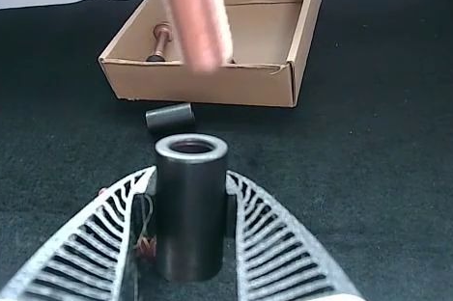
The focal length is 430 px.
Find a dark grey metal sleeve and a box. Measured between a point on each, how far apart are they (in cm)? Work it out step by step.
Dark grey metal sleeve: pixel (190, 160), depth ≈ 11.2 cm
Box: pixel (272, 2), depth ≈ 43.8 cm
Gap across the image ≈ 14.3 cm
Depth gap = 43.8 - 11.2 = 32.6 cm
Straight-line distance = √(gap across the image² + depth gap²) = √(14.3² + 32.6²) = 35.6 cm
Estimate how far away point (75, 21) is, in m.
0.512
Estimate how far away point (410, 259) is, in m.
0.218
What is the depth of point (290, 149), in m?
0.291
